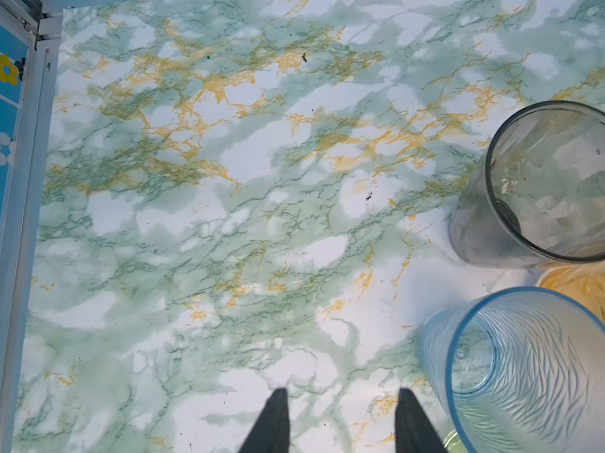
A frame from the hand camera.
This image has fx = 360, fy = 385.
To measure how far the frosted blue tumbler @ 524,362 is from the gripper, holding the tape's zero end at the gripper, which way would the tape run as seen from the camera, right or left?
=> Right
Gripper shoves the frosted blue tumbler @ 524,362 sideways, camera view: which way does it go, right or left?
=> Right
